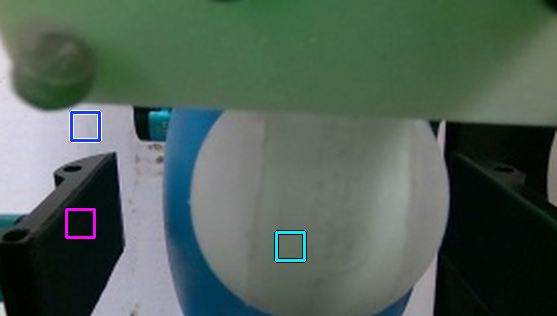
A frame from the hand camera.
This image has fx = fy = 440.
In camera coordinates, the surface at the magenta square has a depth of 10.0cm.
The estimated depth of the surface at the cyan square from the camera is 7.6cm.
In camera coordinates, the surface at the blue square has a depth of 36.0cm.
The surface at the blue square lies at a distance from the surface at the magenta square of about 28.8cm.
